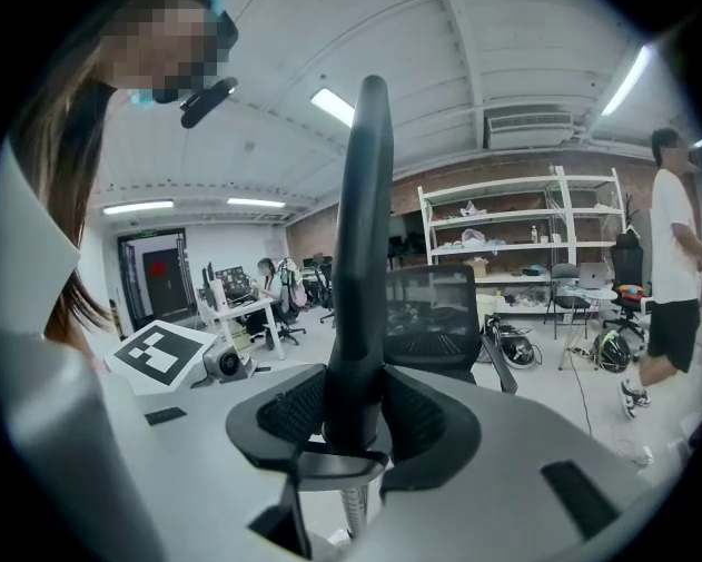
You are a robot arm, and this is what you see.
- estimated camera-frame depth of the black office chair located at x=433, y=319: 0.78 m.
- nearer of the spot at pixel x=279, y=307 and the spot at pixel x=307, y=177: The spot at pixel x=279, y=307.
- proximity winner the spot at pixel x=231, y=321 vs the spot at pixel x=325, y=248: The spot at pixel x=231, y=321.
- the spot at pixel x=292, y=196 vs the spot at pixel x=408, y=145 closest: The spot at pixel x=408, y=145.
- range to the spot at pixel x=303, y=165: 2.83 m.
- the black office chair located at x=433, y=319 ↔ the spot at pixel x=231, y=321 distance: 2.99 m.
